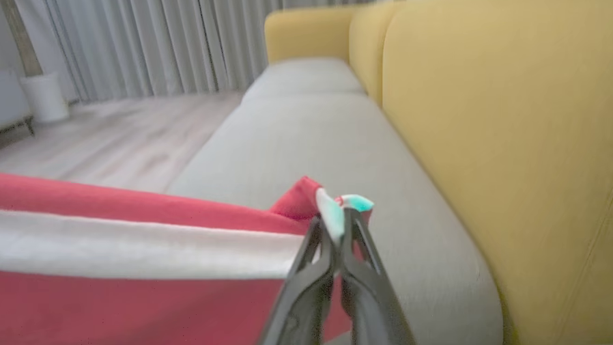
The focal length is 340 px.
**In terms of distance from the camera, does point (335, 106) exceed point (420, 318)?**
yes

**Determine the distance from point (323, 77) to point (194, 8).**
approx. 6.8 feet

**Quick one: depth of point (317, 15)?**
approx. 7.9 feet

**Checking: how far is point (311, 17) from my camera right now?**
approx. 7.9 feet

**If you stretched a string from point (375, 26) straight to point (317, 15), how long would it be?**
approx. 3.8 feet

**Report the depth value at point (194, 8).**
approx. 10.4 feet

